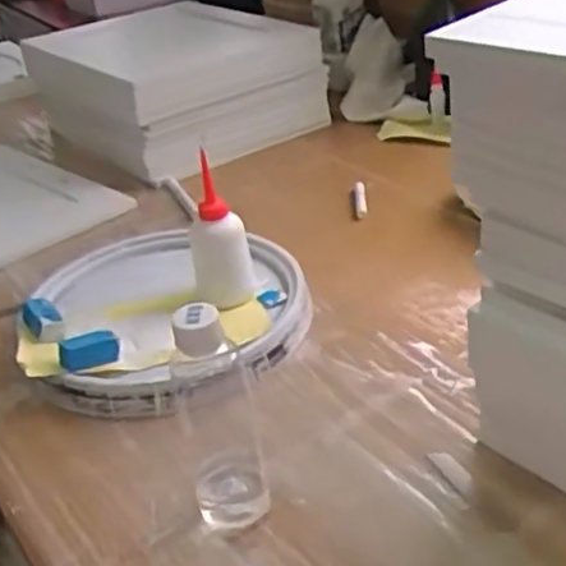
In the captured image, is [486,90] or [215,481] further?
[215,481]

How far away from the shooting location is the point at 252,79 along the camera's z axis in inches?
48.21

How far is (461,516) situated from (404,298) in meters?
0.30

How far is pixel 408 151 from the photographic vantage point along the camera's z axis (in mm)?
1211

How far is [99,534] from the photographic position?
24.55 inches

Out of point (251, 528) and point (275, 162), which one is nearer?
point (251, 528)

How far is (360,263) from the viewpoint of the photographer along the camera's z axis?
0.96 metres

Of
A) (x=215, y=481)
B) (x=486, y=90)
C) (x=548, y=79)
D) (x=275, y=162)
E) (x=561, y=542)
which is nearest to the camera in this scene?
(x=548, y=79)

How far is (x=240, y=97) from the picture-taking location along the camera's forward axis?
1.23 metres

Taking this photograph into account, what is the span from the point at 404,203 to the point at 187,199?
0.32 metres

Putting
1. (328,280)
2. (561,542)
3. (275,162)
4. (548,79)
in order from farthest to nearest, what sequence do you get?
(275,162)
(328,280)
(561,542)
(548,79)

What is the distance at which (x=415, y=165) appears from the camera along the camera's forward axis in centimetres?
114.7

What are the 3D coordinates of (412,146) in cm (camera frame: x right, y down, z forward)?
(20.3, -21.5, 122.2)

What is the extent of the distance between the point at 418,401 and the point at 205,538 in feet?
0.74

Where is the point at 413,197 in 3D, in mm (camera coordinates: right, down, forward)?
(177, -116, 1055)

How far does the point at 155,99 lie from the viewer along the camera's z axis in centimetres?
118.8

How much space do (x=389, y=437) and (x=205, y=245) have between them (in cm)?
29.0

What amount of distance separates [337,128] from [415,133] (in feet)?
0.45

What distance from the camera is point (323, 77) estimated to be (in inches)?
48.39

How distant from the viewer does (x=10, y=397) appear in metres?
0.79

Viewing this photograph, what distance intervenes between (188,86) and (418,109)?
0.37 m

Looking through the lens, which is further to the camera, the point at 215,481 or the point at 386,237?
the point at 386,237

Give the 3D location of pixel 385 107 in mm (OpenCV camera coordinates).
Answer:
(168, -288, 1279)
